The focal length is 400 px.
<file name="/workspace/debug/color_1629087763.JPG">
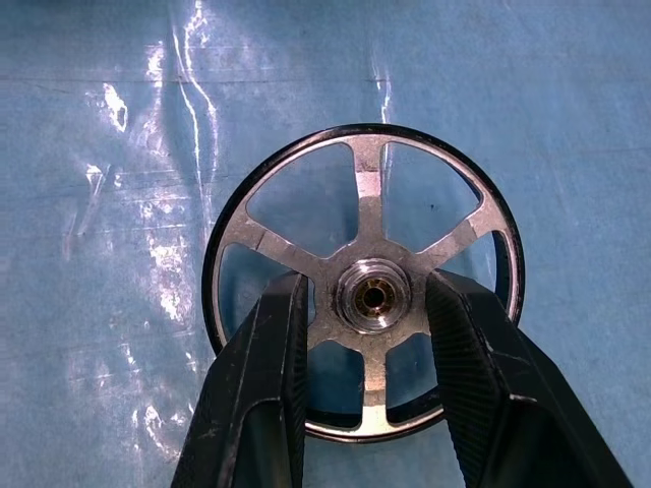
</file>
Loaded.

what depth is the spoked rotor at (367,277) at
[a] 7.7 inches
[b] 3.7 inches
b
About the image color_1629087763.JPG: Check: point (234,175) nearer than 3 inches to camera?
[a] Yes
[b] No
b
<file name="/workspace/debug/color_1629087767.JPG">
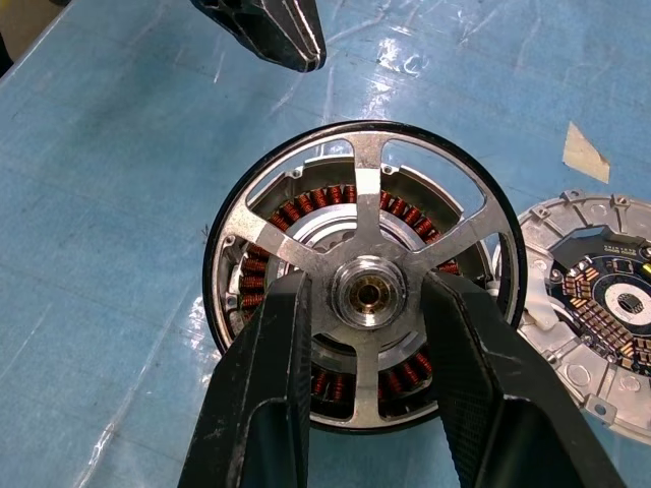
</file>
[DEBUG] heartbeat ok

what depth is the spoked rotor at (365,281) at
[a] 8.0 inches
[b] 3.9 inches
b
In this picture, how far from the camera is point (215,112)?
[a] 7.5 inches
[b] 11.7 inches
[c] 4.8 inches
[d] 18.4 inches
a
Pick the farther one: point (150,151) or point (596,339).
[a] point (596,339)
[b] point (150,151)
b
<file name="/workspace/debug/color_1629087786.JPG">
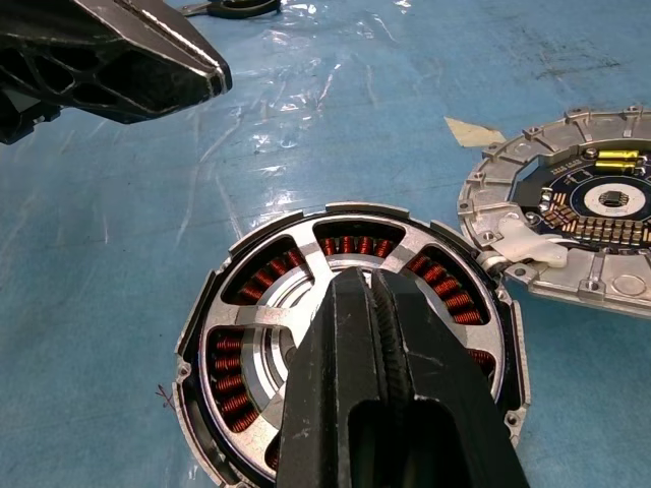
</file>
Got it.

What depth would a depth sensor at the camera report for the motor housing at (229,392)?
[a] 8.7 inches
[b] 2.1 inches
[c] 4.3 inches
c
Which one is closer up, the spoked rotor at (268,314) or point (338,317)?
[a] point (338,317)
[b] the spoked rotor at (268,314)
a
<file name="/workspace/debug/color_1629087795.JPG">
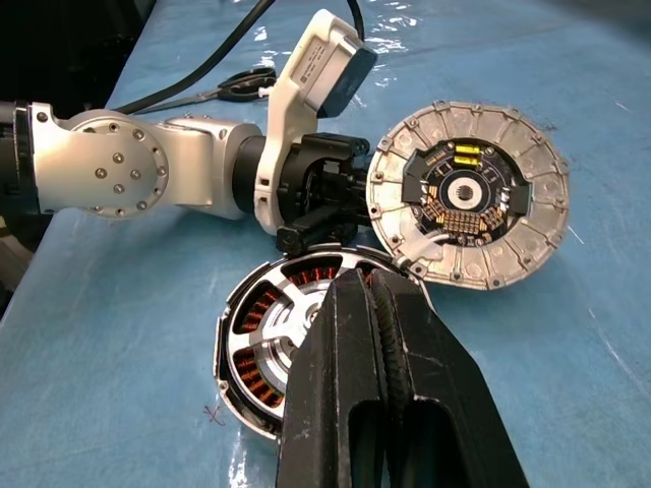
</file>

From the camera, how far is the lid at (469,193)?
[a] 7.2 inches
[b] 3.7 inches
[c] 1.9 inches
a
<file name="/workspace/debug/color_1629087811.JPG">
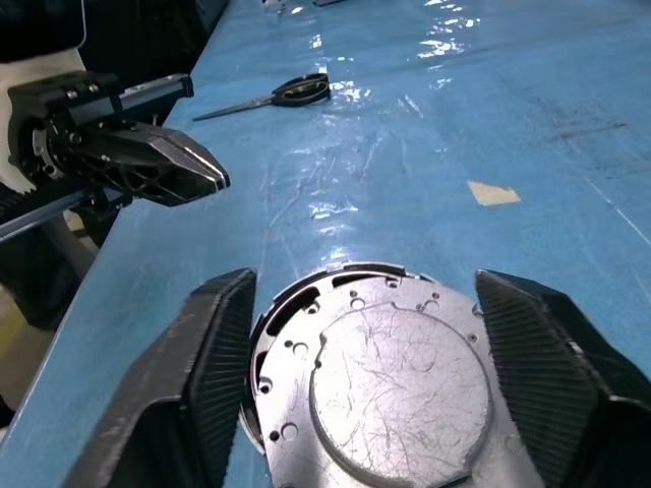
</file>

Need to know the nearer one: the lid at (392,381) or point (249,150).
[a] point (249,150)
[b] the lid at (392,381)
b
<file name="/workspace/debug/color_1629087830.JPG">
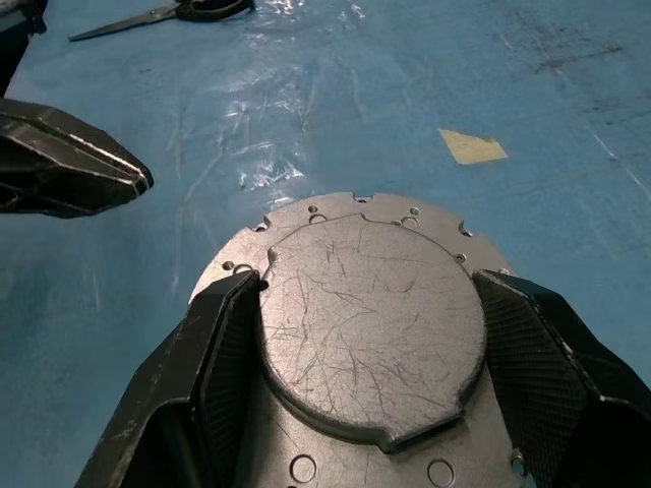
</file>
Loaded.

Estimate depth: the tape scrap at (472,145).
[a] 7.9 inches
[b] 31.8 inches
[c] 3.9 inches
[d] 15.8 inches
a
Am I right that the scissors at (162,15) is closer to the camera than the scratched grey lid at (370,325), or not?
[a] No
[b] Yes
a
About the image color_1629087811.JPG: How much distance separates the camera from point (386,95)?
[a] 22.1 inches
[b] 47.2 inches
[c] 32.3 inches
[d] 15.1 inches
d
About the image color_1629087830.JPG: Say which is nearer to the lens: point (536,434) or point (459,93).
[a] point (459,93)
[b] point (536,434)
b
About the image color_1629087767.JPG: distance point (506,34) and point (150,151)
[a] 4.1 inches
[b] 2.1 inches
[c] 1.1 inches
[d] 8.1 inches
d
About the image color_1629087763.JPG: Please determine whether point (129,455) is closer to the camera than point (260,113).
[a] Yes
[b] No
a
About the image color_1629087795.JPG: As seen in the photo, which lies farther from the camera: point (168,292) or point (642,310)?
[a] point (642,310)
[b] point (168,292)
b
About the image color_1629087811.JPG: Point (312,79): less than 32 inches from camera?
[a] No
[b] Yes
b
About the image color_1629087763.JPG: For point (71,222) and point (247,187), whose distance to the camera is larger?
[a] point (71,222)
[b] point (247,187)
a
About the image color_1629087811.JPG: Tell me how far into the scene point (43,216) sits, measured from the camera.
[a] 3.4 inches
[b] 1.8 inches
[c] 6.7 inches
c
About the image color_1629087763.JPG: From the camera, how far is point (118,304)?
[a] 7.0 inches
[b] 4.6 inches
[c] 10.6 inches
b
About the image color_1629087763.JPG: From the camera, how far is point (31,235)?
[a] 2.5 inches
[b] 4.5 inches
b
